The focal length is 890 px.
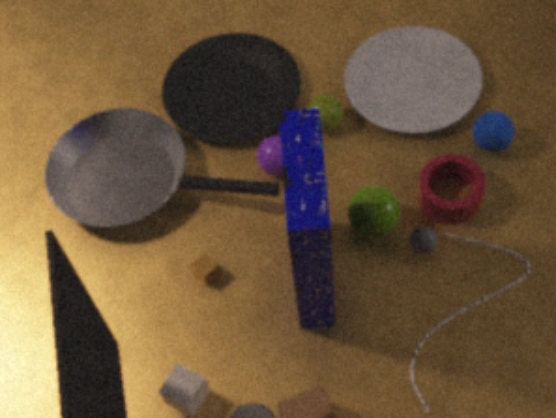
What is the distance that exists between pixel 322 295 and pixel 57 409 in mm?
438

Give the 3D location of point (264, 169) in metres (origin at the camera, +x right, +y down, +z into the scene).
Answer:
(-0.022, -0.065, 1.485)

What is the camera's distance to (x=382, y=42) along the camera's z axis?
163.4cm

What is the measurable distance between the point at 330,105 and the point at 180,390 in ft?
1.793

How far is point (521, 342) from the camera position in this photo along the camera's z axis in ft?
4.350

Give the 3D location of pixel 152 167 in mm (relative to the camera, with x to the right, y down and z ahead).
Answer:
(-216, -71, 1542)

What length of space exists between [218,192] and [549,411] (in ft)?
2.068

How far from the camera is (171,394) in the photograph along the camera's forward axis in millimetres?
1272

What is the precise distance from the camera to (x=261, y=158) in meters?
1.478

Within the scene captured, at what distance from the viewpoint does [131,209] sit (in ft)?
4.924

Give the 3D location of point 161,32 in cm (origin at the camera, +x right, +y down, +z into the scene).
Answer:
(-22.0, -33.3, 171.1)

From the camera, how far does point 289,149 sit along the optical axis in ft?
3.871

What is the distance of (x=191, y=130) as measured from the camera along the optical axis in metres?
1.561

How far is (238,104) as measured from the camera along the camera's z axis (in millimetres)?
1601

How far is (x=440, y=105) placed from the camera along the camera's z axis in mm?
1563
